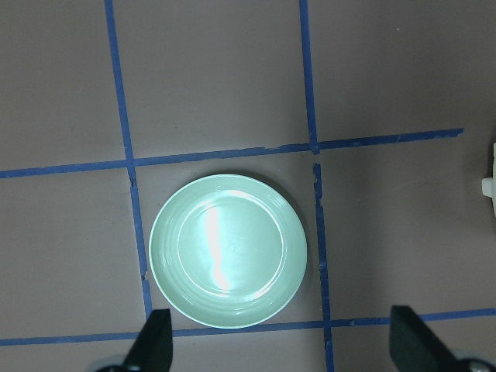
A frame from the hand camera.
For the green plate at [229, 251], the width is 21 cm.
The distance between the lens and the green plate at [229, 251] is 48 cm.
